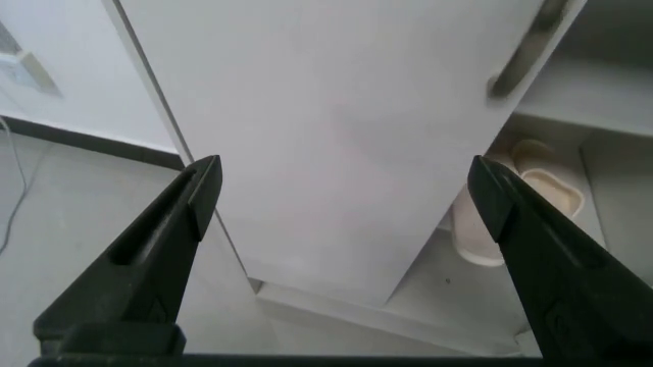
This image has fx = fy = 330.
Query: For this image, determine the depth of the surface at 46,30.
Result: approx. 66.0 cm
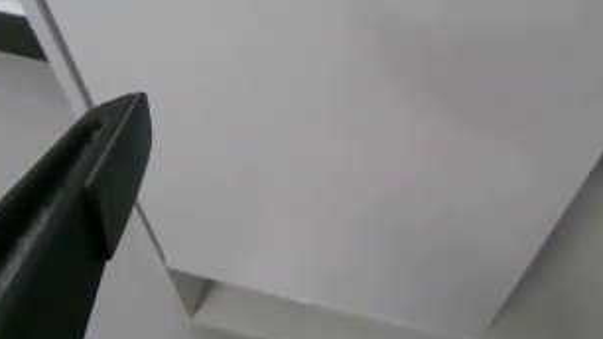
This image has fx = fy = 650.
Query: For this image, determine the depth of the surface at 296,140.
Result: approx. 35.0 cm
